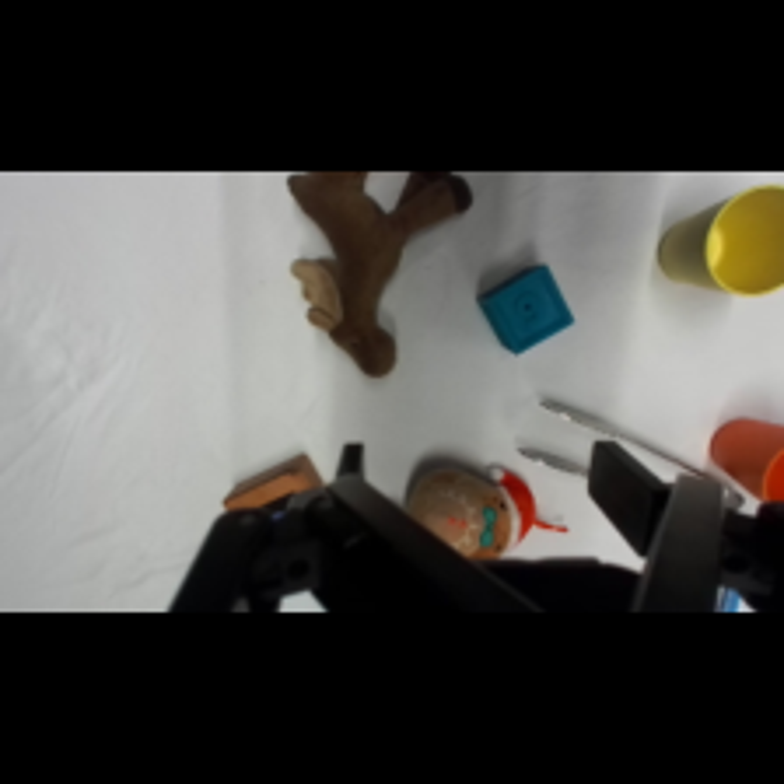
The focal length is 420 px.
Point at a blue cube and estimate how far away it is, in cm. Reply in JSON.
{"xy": [530, 309], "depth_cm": 36.3}
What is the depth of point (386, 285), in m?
0.376
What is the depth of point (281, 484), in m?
0.412
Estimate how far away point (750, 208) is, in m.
0.342
